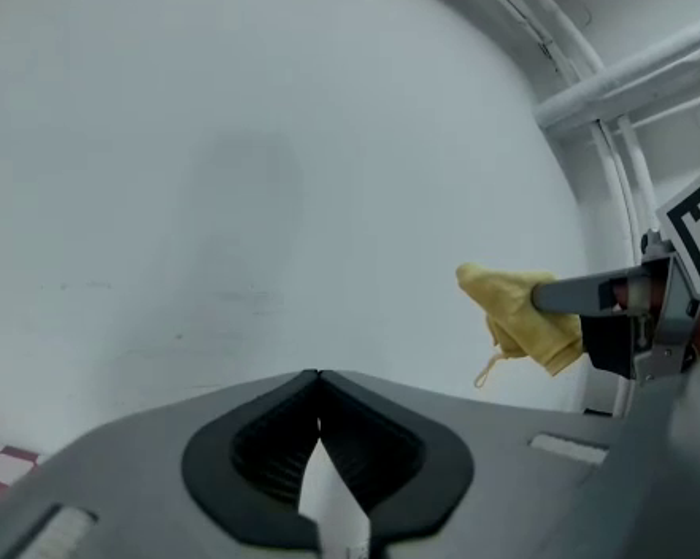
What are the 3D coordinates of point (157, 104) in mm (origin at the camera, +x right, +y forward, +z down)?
(-346, 284, -320)

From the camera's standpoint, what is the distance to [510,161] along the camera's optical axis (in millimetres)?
829

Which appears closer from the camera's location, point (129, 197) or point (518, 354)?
point (518, 354)

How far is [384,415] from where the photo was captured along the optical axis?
74 mm

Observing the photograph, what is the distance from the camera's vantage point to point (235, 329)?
34.8 cm

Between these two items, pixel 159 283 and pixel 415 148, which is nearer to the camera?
pixel 159 283

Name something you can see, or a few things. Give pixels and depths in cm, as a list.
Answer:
- yellow cloth (515, 318): 22.4 cm

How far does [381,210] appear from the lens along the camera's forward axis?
0.493 m

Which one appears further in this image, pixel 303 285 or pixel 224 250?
pixel 303 285

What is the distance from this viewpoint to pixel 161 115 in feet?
0.949

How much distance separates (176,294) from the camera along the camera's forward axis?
1.012 ft

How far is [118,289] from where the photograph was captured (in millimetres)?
264

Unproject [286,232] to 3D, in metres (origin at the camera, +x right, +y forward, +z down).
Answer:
(-0.109, 0.395, -0.081)

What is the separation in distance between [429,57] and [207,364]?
113.6 cm

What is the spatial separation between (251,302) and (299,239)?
0.136 metres

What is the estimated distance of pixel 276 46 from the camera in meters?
0.397

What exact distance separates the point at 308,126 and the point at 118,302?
0.474m

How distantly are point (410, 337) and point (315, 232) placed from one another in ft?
0.975
